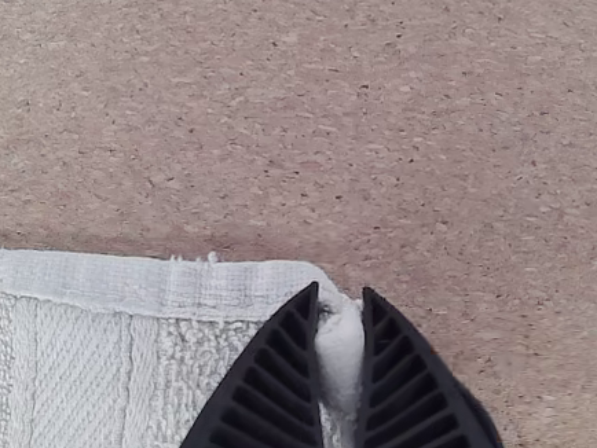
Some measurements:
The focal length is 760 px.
Q1. Find the distance between the spot at <414, 301> and the camera. A rough figure will do. Say it as you would aloud.
A1. thirteen centimetres

Q2. What depth would a depth sensor at the camera report for the spot at <242, 36>? A rough figure will do. Say it as you would aloud.
A2. fourteen centimetres

Q3. Please report the distance between the lens and the spot at <83, 135>. A rough figure will do. Say it as you would aloud.
A3. fourteen centimetres

Q4. So how far away from us is the spot at <227, 105> in this picture? A rough figure will do. Say it as you would aloud.
A4. fourteen centimetres

Q5. Depth of the spot at <48, 212> from the viewer? A rough figure will do. Say it as you would aloud.
A5. thirteen centimetres

Q6. Depth of the spot at <421, 303> from the viewer? A rough figure will do. Say it as you would aloud.
A6. thirteen centimetres

